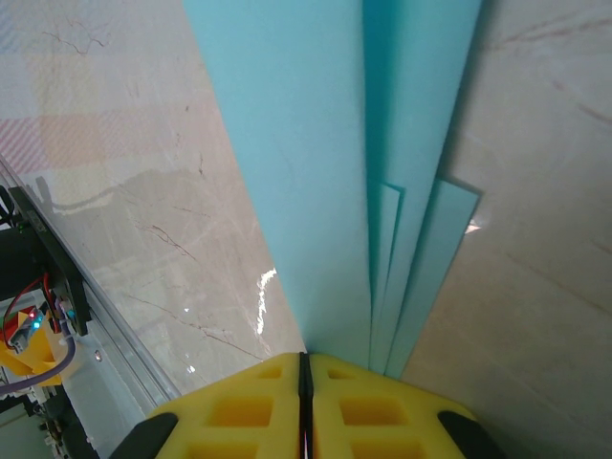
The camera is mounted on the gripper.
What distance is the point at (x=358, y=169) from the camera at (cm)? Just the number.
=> 6.5
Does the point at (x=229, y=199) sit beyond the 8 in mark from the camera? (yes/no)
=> no
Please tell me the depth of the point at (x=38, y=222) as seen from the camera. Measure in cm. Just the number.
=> 34.8
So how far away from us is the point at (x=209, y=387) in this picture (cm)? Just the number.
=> 7.1
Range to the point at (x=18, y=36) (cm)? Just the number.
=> 21.1
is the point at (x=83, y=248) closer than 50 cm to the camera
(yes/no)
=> yes
